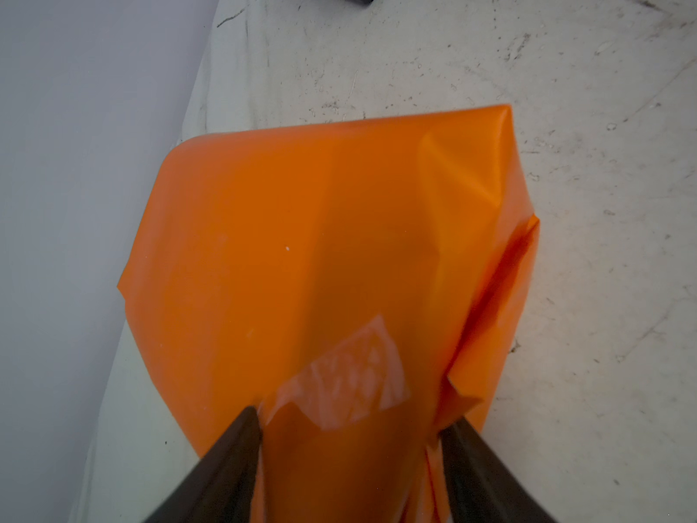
* **relative depth the point at (29, 38) wrt the point at (252, 363):** 214 millimetres
* **distance camera to the point at (181, 136):** 409 millimetres
* **the point at (245, 86) depth value:** 324 millimetres
* **real distance the point at (643, 270) to the point at (204, 225):** 178 millimetres
* **the point at (245, 86) / the point at (29, 38) distance:** 232 millimetres
